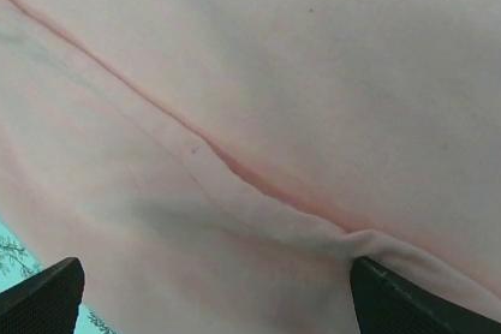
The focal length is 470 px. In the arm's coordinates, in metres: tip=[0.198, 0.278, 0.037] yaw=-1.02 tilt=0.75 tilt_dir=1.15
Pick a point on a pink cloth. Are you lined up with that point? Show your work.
Pink cloth: pixel (210, 107)
Spot straight below the gripper: (242, 249)
Gap right in the image ≈ -0.014 m
Gap up in the image ≈ 0.048 m
Image right, in the arm's axes = (cos(yaw), sin(yaw)) = (cos(-1.02), sin(-1.02)) = (0.523, -0.852)
Image up, in the arm's axes = (-sin(yaw), cos(yaw)) = (0.852, 0.523)
Move = gap right * image right + gap up * image up = -0.014 * (0.523, -0.852) + 0.048 * (0.852, 0.523) = (0.034, 0.037) m
New position = tip + move = (0.198, 0.278) + (0.034, 0.037) = (0.232, 0.315) m
Length of the move = sqrt(0.034^2 + 0.037^2) = 0.050 m
Lined up (within 0.02 m)? 0.050 >= 0.02, so no
